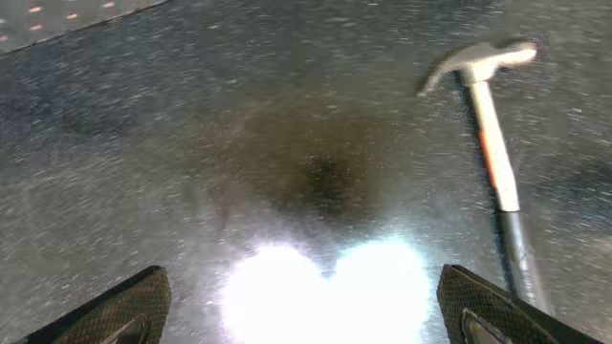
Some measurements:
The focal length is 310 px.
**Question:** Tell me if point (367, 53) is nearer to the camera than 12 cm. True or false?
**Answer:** false

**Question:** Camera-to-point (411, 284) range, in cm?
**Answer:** 19.8 cm

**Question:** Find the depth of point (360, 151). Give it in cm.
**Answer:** 20.2 cm

